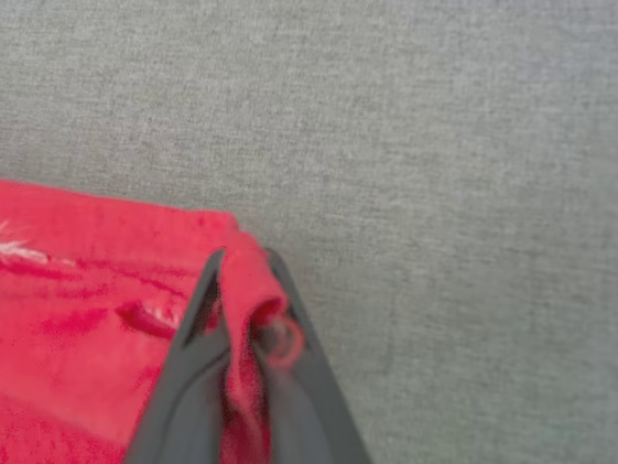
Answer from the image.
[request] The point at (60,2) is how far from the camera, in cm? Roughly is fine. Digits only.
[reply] 21
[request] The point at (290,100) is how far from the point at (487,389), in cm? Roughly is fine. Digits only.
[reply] 11
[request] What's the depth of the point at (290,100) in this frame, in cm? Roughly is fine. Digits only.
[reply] 18
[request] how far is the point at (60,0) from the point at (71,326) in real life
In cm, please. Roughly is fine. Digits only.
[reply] 14
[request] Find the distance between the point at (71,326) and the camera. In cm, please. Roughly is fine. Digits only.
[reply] 16
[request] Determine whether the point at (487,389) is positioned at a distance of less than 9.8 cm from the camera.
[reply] Nope
